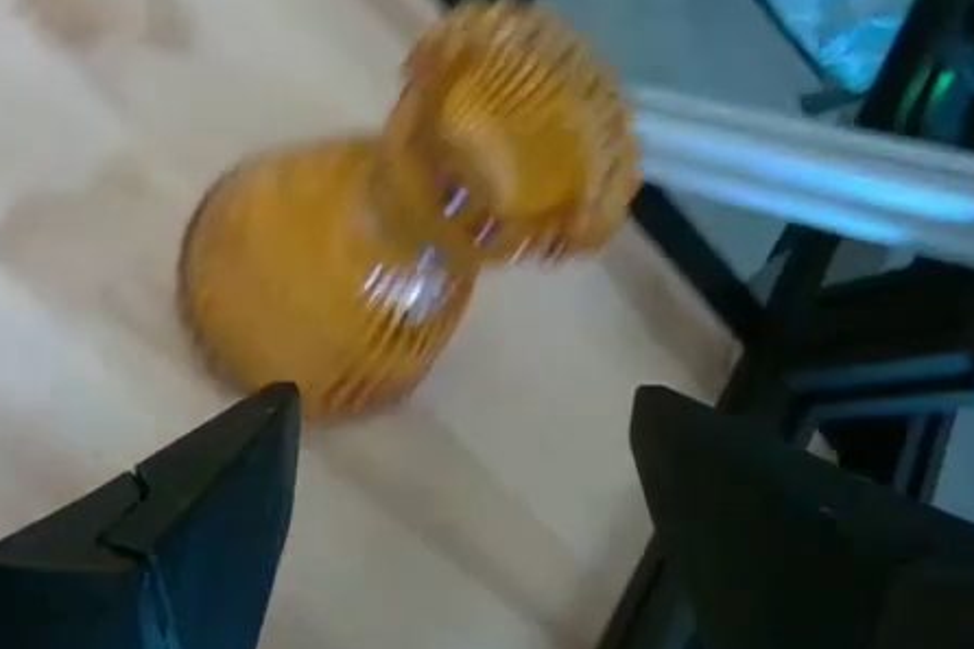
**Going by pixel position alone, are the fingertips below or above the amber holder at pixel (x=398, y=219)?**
below

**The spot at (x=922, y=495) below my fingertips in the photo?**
yes

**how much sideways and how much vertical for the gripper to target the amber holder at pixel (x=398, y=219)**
left 0.5 in, up 1.0 in

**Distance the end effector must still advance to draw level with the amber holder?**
~0.8 in

